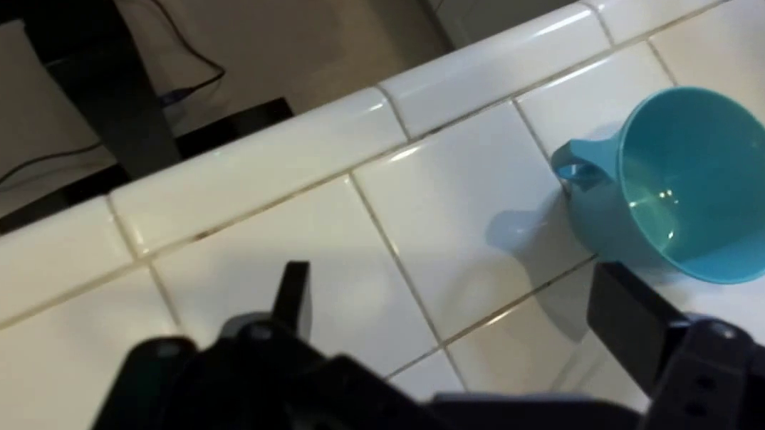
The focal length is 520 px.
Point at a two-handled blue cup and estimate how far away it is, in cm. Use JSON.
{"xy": [687, 202], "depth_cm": 30.3}
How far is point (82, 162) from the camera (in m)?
1.03
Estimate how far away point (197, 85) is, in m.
1.10
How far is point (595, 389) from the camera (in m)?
0.28
